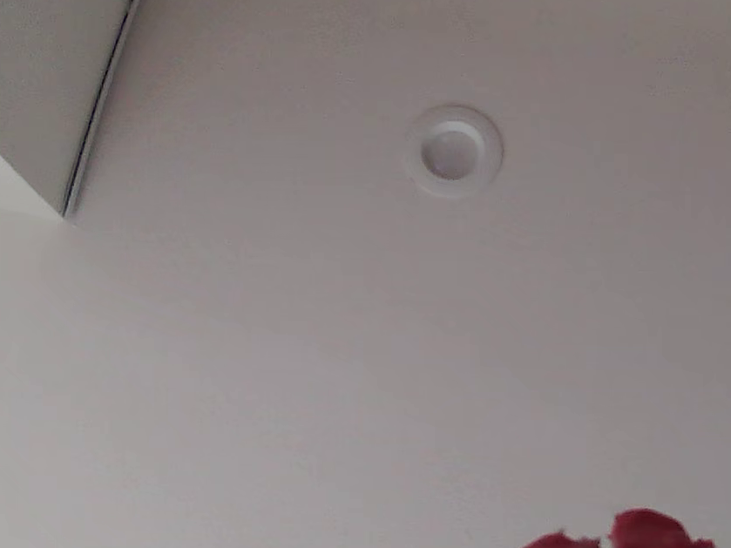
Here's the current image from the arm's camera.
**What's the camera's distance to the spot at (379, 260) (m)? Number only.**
2.92

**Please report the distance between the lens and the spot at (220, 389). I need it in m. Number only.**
2.87

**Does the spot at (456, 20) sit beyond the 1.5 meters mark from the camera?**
yes

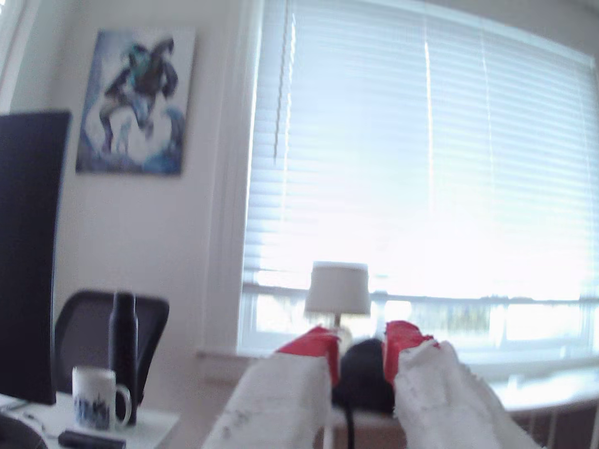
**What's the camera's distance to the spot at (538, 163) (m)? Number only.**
1.42

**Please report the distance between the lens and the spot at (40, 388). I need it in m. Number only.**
0.37

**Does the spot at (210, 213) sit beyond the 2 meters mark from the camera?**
no

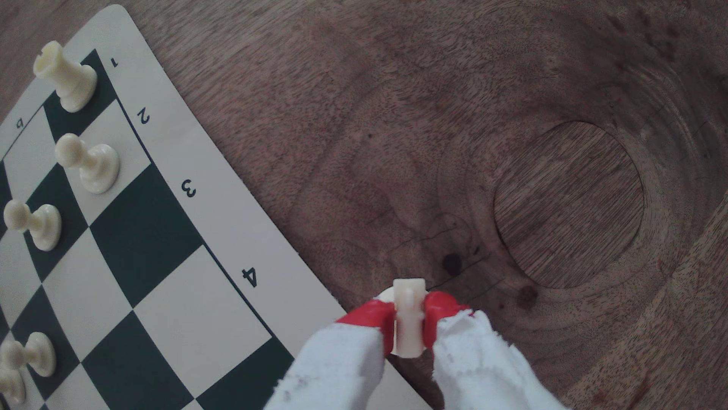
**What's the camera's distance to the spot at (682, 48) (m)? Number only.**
0.17

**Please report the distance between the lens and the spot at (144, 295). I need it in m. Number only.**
0.14

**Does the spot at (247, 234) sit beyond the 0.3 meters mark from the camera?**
no

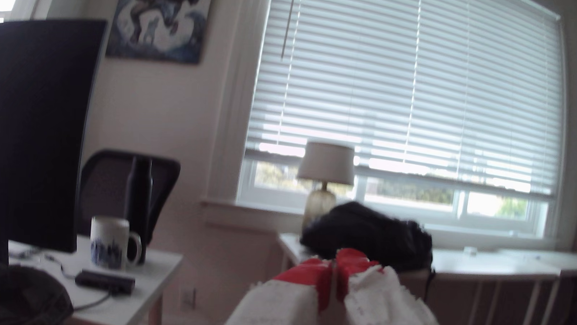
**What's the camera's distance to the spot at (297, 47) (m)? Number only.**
1.52

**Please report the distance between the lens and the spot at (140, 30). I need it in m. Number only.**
1.45

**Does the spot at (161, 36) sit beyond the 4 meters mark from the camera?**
no

